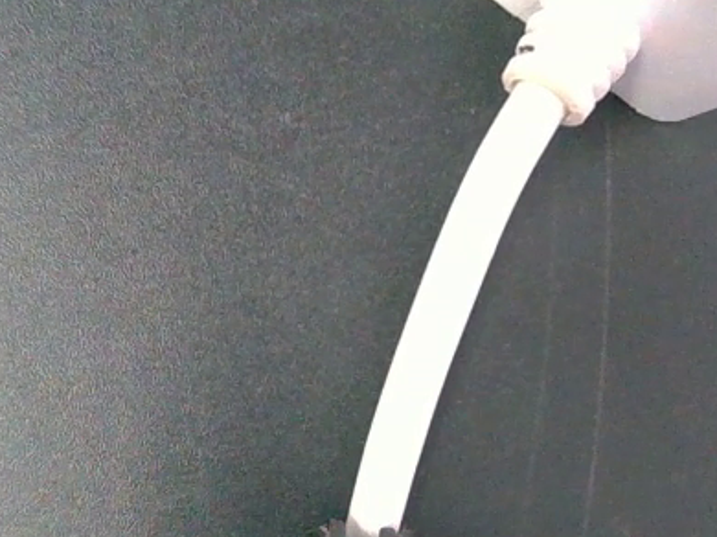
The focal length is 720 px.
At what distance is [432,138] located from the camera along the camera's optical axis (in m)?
0.101

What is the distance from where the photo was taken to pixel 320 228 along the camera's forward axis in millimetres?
98

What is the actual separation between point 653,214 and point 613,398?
2.8cm

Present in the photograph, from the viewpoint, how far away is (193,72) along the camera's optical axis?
94 mm

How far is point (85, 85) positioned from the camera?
91 mm

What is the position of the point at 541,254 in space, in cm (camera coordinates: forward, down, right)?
(10.5, -0.2, 2.6)

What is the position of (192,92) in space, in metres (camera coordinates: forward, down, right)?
(0.094, -0.022, -0.021)

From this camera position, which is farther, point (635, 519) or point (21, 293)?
point (635, 519)

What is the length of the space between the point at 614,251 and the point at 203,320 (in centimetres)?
6.0

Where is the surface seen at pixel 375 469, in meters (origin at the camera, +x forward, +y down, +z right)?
(0.091, 0.026, 0.002)

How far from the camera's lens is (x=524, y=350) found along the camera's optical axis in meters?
0.105

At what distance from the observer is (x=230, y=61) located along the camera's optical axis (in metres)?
0.095

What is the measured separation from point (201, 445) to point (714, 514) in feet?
0.267

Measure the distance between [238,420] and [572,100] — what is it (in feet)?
0.195

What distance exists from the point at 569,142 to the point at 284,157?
0.041 metres

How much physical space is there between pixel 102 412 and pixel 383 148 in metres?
0.051

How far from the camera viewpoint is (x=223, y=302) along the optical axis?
96mm

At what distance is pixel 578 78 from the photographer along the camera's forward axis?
0.089 meters

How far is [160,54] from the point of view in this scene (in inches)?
3.67
